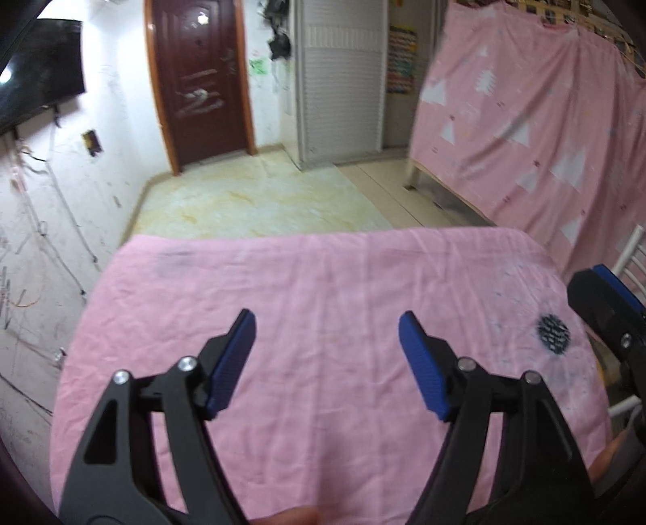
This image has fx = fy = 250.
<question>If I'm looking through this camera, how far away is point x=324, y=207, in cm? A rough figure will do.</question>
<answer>163</answer>
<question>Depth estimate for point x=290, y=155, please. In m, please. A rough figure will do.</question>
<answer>2.17</answer>
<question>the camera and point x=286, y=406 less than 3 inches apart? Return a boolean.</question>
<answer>false</answer>
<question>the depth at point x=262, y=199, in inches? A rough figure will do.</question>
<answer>67</answer>
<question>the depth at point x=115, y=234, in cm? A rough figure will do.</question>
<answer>122</answer>
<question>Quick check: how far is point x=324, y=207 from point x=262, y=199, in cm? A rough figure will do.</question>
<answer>46</answer>
